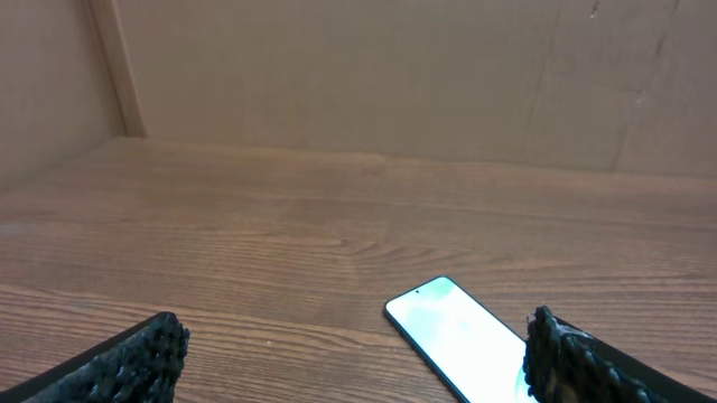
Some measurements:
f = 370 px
Operator: Could you estimate how far the point at 267,61 is from the camera? Answer in cm. A rough figure will do.
Robot: 58
Operator: For the point at 611,138 and the point at 184,383, which is farther from the camera?
Robot: point at 611,138
Operator: Please tell me whether the point at 461,68 or the point at 452,356 is farther from the camera.
Robot: point at 461,68
Operator: i need the depth for the point at 437,95
Answer in cm. A rough figure will do.
Robot: 57
Operator: Judging from the image, how far is the point at 437,95 from the point at 267,61? Answer in cm. A rough figure will do.
Robot: 28
Operator: How far does the camera sit from the point at 48,180? Answer in cm. A rough figure will do.
Robot: 53
